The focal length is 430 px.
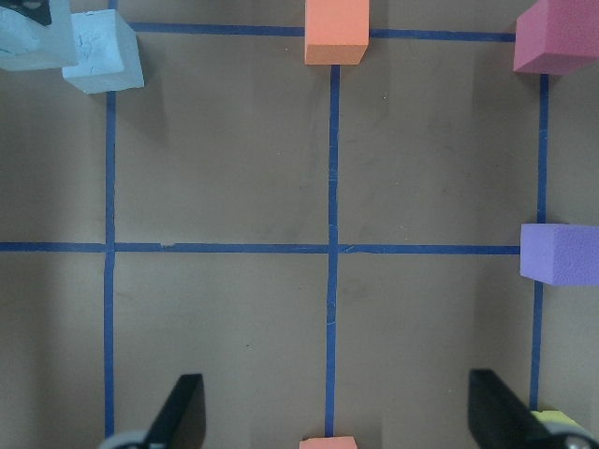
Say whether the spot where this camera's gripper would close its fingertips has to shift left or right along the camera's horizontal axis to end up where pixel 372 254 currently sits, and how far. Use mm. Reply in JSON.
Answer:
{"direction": "right", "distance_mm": 65}

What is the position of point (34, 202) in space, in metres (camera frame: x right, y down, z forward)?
(-0.294, -0.021, 0.468)

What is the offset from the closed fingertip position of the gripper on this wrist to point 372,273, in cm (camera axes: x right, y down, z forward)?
(6.4, -0.1, 32.7)

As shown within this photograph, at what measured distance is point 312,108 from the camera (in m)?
0.477

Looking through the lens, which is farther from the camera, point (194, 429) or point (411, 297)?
point (411, 297)

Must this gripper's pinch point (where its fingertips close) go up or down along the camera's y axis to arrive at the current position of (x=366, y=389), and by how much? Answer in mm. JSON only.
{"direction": "down", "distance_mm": 131}

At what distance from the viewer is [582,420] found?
505mm

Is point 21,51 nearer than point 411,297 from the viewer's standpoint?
Yes

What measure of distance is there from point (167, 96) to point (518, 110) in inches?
15.38

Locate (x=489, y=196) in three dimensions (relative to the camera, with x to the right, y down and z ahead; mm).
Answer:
(209, -28, 489)

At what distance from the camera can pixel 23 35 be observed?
1.065ft

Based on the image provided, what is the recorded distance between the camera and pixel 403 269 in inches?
19.20

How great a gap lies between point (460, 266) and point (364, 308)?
4.67 inches

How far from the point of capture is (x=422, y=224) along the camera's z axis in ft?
1.598

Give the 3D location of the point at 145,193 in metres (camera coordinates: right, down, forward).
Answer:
(-0.174, -0.031, 0.473)

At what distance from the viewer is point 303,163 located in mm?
478

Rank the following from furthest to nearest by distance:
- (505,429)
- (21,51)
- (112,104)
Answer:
(112,104) > (21,51) > (505,429)

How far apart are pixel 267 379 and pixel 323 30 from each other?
1.227 feet

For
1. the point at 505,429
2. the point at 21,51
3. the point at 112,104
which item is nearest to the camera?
the point at 505,429

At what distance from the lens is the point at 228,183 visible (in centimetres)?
47.6

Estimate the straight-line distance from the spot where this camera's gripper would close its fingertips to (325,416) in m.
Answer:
0.369

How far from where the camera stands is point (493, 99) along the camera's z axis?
1.592 feet

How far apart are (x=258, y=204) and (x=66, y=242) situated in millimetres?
213

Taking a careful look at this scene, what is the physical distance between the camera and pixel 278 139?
0.476 metres

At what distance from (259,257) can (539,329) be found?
332 mm

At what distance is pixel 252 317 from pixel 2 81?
372mm

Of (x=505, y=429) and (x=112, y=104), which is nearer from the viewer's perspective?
(x=505, y=429)
